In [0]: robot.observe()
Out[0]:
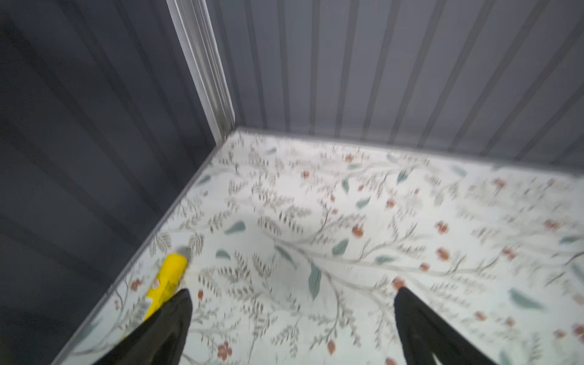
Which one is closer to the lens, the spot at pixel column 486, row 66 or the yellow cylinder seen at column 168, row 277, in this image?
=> the yellow cylinder seen at column 168, row 277
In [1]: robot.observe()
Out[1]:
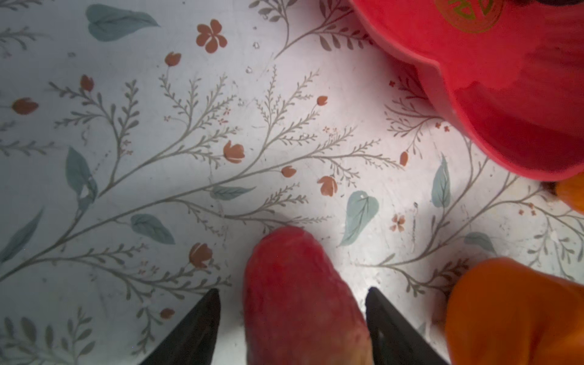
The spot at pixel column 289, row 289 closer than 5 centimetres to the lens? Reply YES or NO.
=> NO
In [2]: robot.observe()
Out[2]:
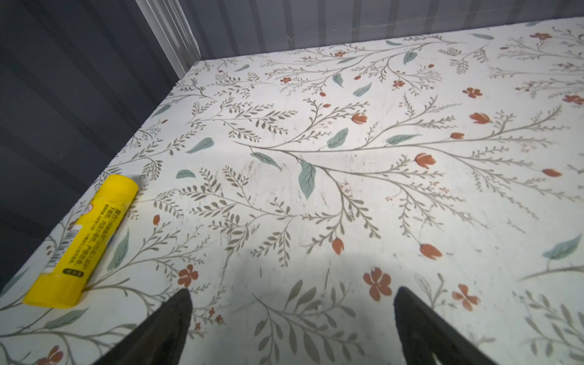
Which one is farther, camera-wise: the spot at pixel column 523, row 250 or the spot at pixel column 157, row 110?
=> the spot at pixel column 157, row 110
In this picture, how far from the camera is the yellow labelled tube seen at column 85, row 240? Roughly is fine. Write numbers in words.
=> fifteen centimetres
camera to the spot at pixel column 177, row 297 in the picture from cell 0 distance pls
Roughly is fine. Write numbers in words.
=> eight centimetres
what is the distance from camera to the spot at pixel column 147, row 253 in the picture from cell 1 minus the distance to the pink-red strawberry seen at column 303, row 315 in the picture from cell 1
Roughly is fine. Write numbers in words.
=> three centimetres
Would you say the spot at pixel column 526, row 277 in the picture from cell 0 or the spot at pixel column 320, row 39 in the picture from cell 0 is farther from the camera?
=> the spot at pixel column 320, row 39 in the picture from cell 0
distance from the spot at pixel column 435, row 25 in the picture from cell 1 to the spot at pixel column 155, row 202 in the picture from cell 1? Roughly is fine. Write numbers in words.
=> twenty centimetres
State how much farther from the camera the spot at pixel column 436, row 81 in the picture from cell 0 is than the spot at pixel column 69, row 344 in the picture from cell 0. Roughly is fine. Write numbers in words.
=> nine centimetres
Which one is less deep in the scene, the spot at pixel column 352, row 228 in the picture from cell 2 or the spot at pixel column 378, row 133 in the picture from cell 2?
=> the spot at pixel column 352, row 228 in the picture from cell 2
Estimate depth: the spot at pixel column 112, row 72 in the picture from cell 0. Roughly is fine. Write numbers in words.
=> twenty-six centimetres
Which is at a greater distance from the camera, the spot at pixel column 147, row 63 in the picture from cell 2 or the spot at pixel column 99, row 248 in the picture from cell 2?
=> the spot at pixel column 147, row 63 in the picture from cell 2
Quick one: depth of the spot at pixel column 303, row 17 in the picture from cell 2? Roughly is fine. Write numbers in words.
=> thirty-five centimetres
